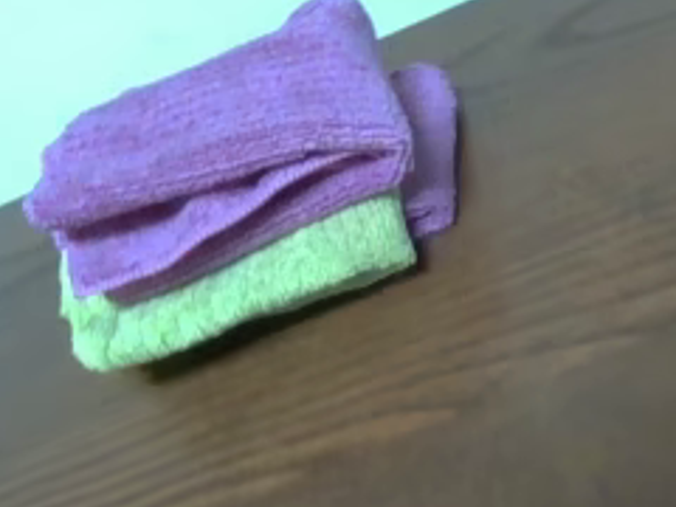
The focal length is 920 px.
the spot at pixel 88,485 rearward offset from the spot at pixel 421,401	2.4in
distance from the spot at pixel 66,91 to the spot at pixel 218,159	12.2in
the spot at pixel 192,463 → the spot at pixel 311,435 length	2.1in
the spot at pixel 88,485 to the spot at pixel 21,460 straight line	2.1in
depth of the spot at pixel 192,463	14.9in
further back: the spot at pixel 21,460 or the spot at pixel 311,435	The spot at pixel 21,460
